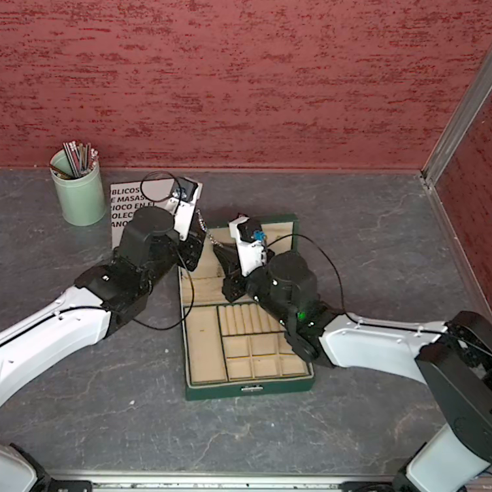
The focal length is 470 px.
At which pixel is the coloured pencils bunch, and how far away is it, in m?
(80, 159), 1.063 m
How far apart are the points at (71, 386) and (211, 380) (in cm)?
26.3
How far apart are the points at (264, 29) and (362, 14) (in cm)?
19.3
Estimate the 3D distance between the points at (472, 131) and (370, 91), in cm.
26.8
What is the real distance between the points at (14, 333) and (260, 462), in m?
0.519
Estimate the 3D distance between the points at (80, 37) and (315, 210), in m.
0.668
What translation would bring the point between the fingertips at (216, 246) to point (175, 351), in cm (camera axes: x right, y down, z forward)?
-7.7, 20.8, 4.8
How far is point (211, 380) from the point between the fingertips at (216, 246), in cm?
23.8
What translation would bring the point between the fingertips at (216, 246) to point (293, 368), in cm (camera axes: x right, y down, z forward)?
13.7, 21.7, -2.5
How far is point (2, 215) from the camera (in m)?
1.148
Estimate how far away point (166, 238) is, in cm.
61.5
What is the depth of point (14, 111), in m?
1.131
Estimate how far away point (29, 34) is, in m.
0.973
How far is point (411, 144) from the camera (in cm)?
120.5
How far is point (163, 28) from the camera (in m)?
0.959
